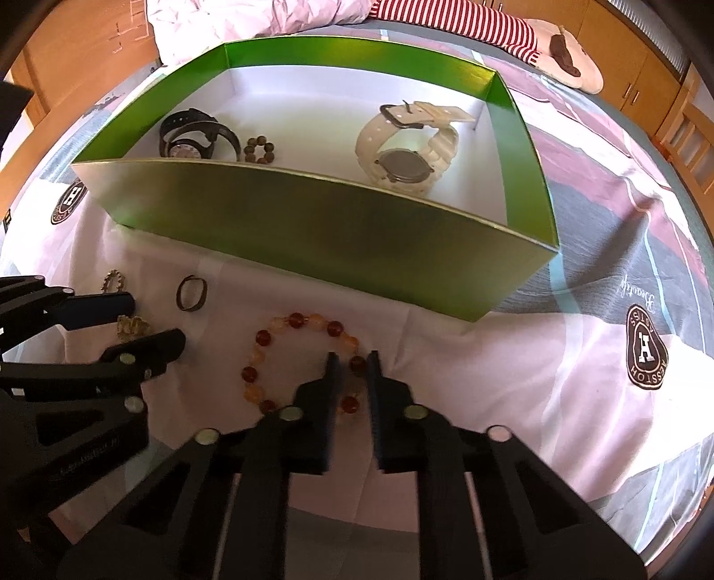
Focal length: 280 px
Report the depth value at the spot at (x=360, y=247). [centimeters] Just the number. 10.9
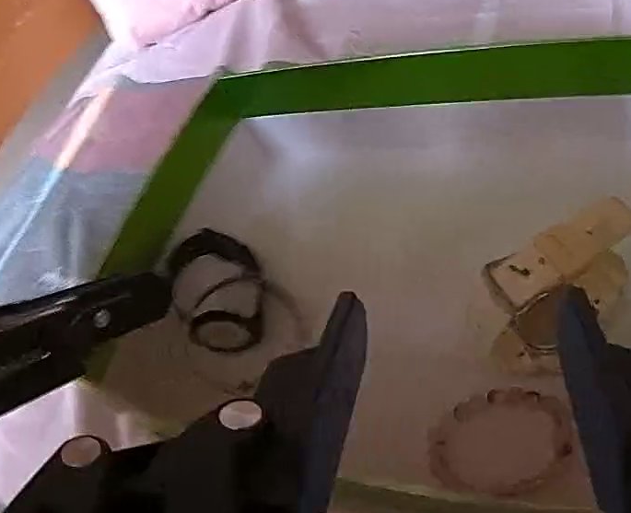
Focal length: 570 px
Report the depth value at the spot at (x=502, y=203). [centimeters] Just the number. 28.8
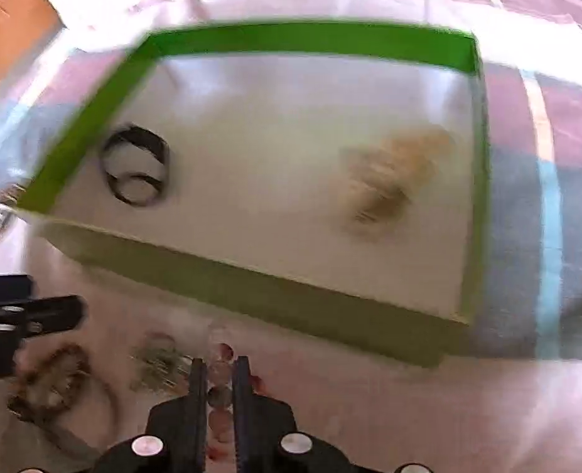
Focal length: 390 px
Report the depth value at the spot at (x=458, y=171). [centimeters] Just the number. 25.3
